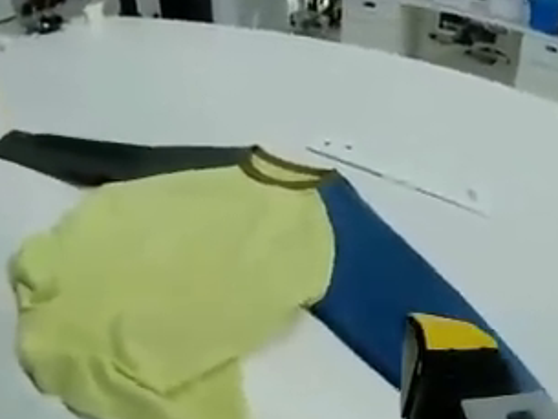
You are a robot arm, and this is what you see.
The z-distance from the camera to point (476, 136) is 63.3 cm.
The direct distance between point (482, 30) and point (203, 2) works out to 332.4 cm.
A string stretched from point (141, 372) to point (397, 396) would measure 20.8 cm.
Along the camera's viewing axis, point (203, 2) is 257.8 cm out.
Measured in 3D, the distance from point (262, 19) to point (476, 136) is 290.9 cm.
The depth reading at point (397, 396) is 28.2 cm.
